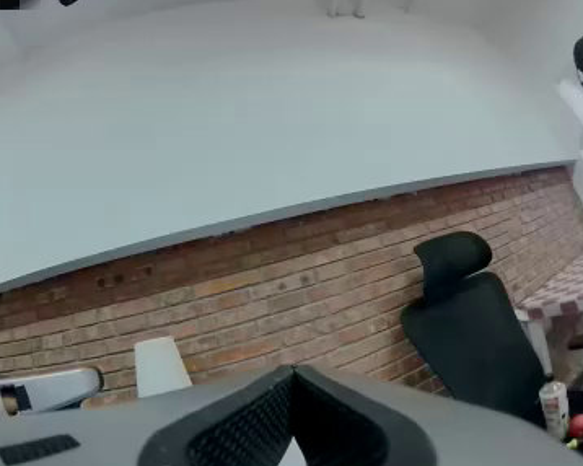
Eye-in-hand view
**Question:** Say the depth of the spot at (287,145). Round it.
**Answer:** 89 cm.

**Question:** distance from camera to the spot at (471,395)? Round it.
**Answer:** 59 cm.

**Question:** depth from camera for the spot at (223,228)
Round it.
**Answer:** 81 cm.

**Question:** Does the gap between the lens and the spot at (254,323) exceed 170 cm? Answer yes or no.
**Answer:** No.

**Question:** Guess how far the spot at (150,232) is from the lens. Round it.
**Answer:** 71 cm.

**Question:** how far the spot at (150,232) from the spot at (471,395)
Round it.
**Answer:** 116 cm.

